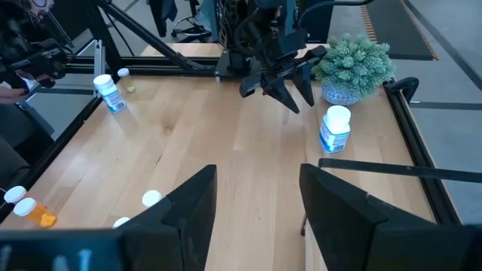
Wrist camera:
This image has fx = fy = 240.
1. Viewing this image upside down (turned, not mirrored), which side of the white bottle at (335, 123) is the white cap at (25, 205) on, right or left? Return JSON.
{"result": "right"}
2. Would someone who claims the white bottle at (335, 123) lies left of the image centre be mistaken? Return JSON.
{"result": "yes"}
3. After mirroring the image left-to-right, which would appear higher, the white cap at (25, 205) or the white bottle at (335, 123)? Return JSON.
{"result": "the white bottle"}
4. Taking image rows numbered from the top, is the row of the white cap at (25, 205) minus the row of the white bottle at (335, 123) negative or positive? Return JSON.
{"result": "positive"}
